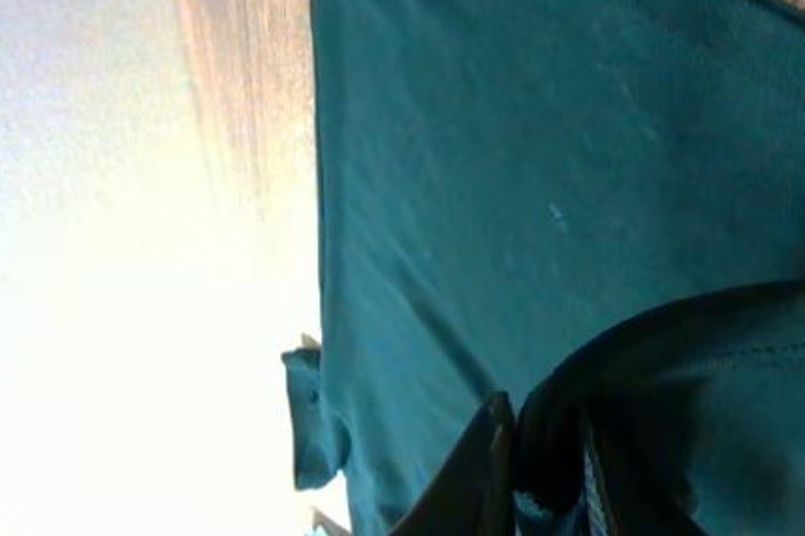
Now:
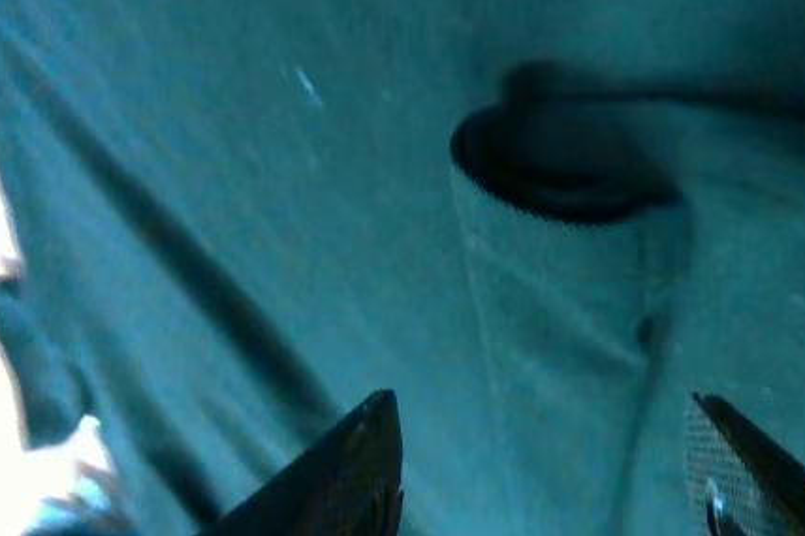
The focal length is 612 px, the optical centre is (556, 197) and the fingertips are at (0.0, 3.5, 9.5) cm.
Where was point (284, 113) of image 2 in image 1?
[538, 235]
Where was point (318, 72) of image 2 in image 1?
[566, 205]
